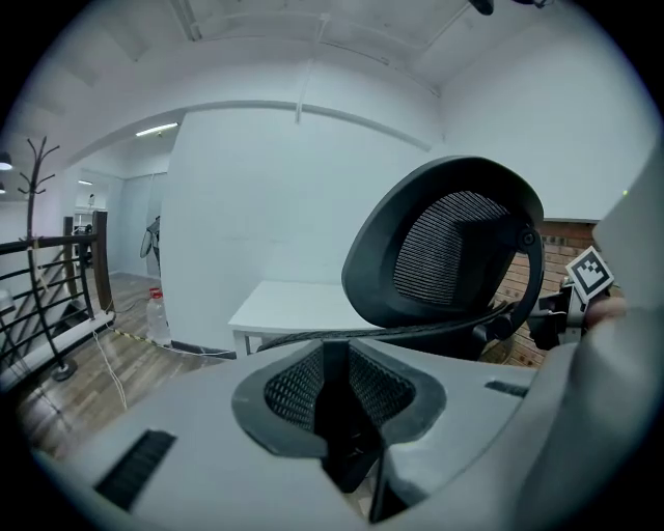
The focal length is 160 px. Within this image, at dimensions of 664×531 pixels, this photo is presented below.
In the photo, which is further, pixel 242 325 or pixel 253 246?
pixel 253 246

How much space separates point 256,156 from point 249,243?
657 millimetres

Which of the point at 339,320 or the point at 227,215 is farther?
the point at 227,215

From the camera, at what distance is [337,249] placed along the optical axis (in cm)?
119.8

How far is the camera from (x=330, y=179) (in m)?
1.097

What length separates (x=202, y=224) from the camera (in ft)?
3.142

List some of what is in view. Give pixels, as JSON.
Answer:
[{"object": "backrest", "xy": [446, 250]}]

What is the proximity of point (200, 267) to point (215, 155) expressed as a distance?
34.36 inches

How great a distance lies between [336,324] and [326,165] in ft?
3.593

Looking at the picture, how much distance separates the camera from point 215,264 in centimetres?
102.6

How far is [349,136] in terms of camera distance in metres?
1.061

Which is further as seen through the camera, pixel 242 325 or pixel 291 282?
pixel 291 282

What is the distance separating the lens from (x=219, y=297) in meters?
1.068

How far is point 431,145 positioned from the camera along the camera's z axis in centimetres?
119.1

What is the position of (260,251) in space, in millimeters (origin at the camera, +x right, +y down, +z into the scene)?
(-526, -92, 1085)

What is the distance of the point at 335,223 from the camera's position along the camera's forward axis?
1.162 metres

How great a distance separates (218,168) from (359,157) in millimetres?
1097

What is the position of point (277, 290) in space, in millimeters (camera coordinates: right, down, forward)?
(-345, 168, 939)
